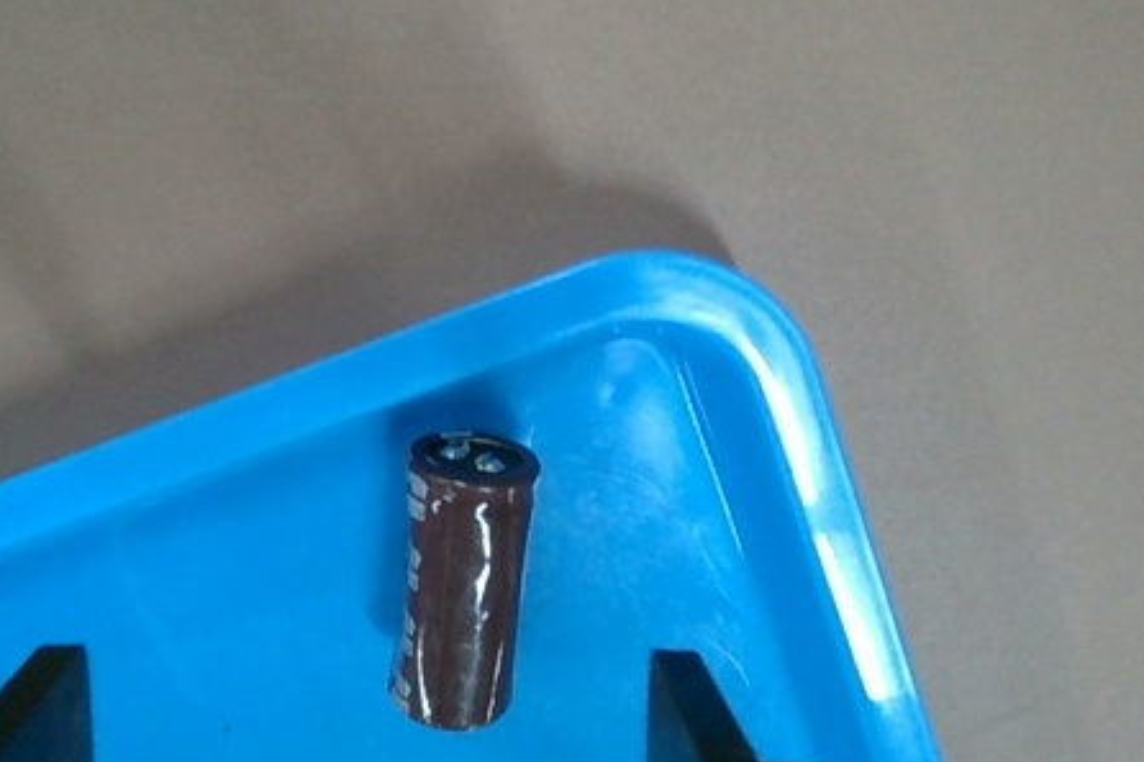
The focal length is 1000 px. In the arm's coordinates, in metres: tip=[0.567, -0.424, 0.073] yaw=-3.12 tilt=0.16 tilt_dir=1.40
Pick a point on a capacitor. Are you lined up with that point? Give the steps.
Capacitor: pixel (465, 578)
Going straight down, the gripper lands at: (398, 510)
Gap right in the image ≈ 0.016 m
Gap up in the image ≈ -0.002 m
Image right, in the arm's axes = (cos(yaw), sin(yaw)) = (cos(-3.12), sin(-3.12)) = (-1.000, -0.022)
Image up, in the arm's axes = (-sin(yaw), cos(yaw)) = (0.022, -1.000)
Move = gap right * image right + gap up * image up = 0.016 * (-1.000, -0.022) + (-0.002) * (0.022, -1.000) = (-0.016, 0.002) m
Target = tip + move = (0.567, -0.424) + (-0.016, 0.002) = (0.551, -0.422) m
Length of the move = sqrt((-0.016)^2 + 0.002^2) = 0.016 m
Lined up (within 0.02 m)? 0.016 < 0.02, so yes
